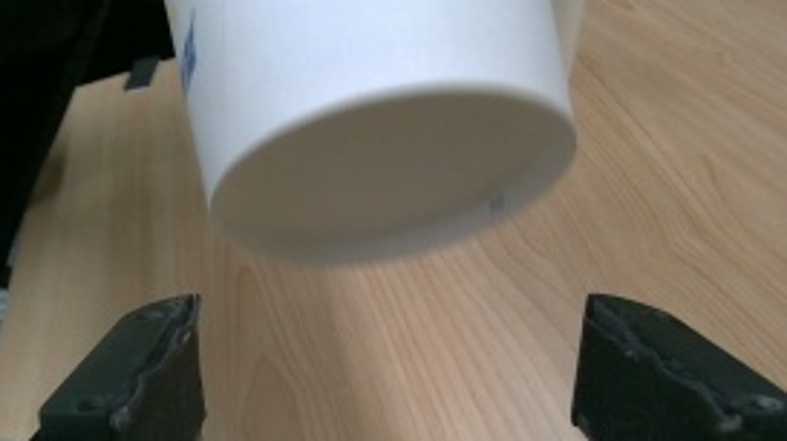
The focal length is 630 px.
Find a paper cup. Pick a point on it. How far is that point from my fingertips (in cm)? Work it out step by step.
Where the fingertips would meet: pixel (388, 341), depth ≈ 11.2 cm
Paper cup: pixel (379, 96), depth ≈ 6.9 cm
Forward = object depth - fingertip depth = 6.9 - 11.2 = -4.3 cm
Right of the fingertips ≈ -0.4 cm
Down from the fingertips ≈ -2.9 cm
Distance = √(forward² + right² + down²) = √((-4.3)² + (-0.4)² + (-2.9)²) = 5.2 cm
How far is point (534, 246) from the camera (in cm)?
27.6
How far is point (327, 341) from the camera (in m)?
0.263
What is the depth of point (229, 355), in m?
0.267
